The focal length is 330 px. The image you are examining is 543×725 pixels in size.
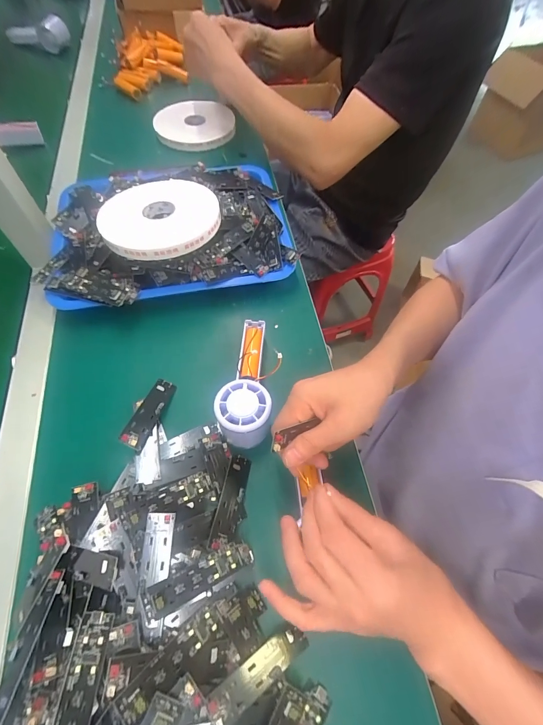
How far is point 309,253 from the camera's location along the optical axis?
0.81 m

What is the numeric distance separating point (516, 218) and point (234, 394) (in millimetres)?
308

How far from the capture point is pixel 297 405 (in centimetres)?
29.6

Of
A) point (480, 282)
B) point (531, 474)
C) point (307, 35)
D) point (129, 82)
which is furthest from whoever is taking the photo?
point (307, 35)

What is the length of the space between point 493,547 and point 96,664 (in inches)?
13.25

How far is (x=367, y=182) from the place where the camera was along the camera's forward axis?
0.75 meters

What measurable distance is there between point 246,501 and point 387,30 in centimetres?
75.6

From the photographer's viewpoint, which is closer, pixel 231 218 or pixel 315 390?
pixel 315 390

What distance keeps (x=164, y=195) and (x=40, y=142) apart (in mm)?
417

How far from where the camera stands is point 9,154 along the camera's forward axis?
0.62 meters

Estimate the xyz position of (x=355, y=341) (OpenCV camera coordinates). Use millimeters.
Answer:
(350, -86, 1363)

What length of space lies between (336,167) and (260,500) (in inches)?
21.22

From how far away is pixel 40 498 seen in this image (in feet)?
1.33

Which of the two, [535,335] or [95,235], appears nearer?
[535,335]

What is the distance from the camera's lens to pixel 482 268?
33.9 cm

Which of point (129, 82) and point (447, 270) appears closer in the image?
point (447, 270)

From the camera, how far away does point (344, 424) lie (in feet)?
0.94

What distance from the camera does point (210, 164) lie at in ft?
2.08

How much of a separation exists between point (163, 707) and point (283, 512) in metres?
0.17

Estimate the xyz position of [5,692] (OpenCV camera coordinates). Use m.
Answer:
(-0.190, 0.235, 0.233)

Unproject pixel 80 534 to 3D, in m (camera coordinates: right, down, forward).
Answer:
(-0.173, 0.156, 0.297)

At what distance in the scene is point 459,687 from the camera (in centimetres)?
23.6

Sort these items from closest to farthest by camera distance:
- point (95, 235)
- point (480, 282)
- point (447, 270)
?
point (480, 282), point (447, 270), point (95, 235)
